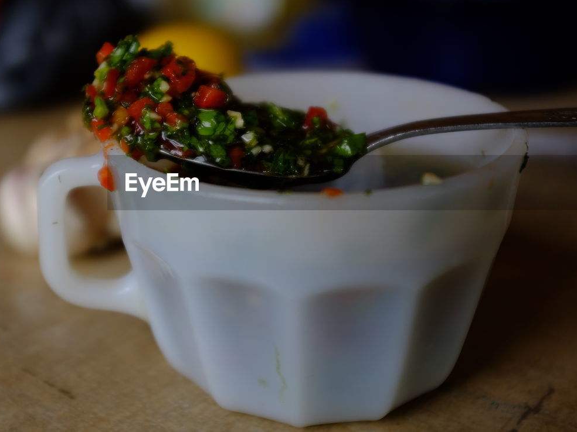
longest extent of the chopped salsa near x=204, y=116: 6.5 centimetres
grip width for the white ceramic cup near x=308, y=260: 9.6 centimetres
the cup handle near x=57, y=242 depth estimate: 26.9 centimetres
